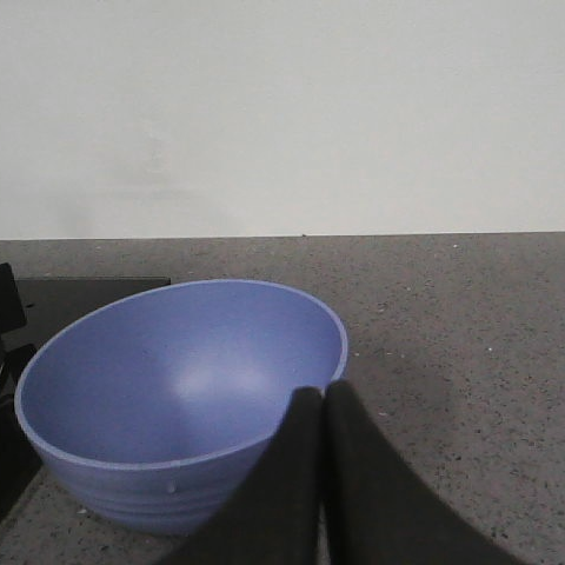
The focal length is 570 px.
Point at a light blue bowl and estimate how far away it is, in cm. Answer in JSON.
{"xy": [152, 403], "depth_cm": 32.1}
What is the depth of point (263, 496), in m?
0.07
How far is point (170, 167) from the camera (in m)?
0.57
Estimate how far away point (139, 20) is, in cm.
51.2
